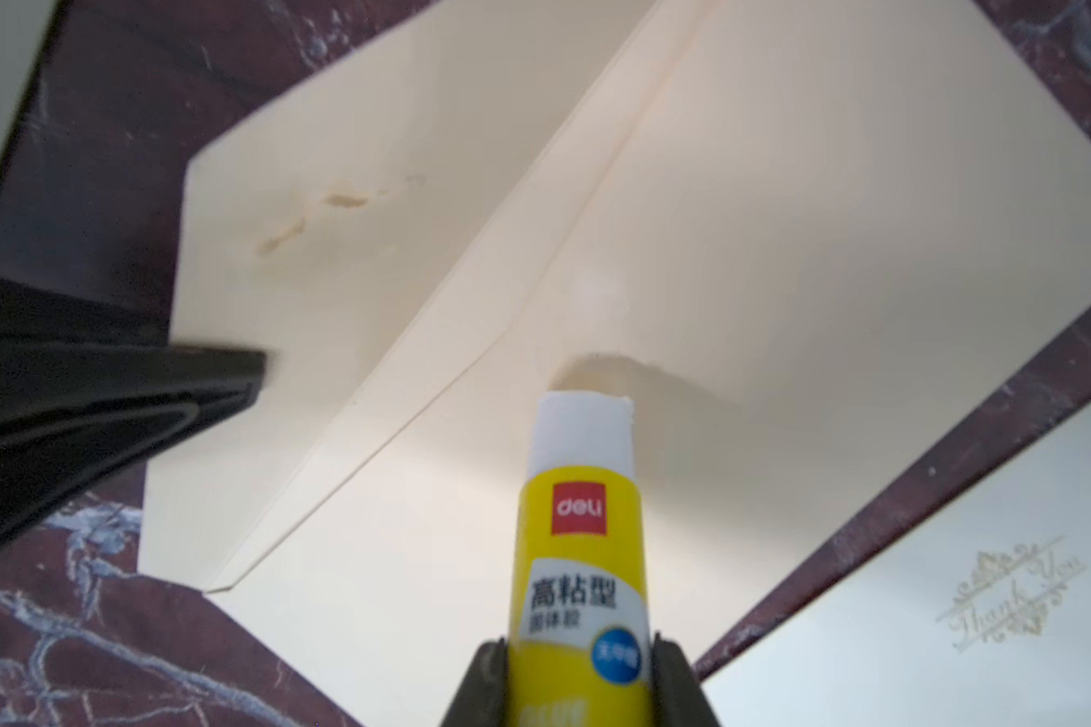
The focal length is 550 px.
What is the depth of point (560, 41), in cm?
11.8
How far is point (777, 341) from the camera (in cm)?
12.8
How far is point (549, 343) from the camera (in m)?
0.132
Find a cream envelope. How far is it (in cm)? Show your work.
Pixel: (855, 218)
Edge pixels: (303, 673), (1001, 38)
Apparent span = √((1001 − 303)² + (673 − 38)²) = 944 px
True span ≈ 22.4 cm
Depth = focal length × true span / apparent span = 550 × 22.4 / 944 = 13.1 cm
